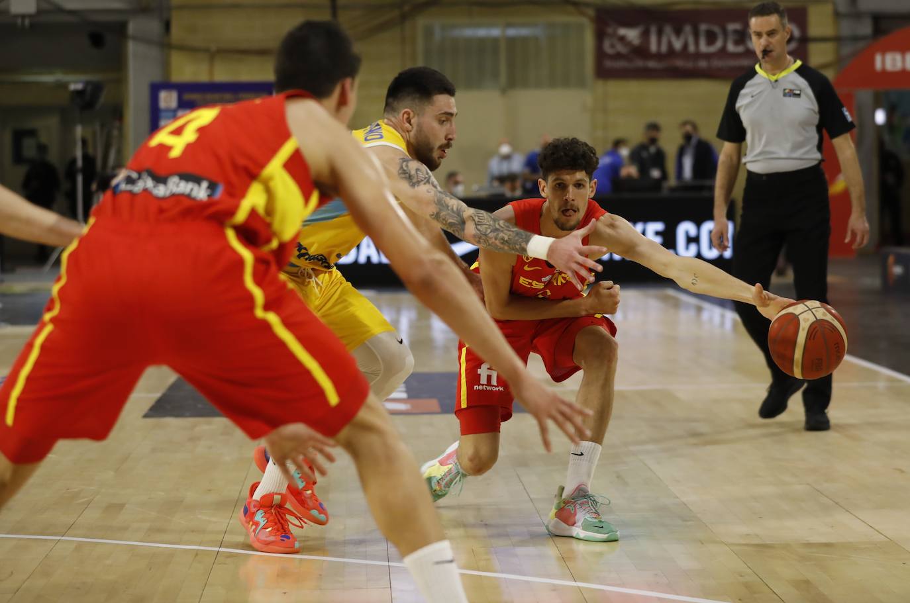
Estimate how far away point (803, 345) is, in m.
3.94
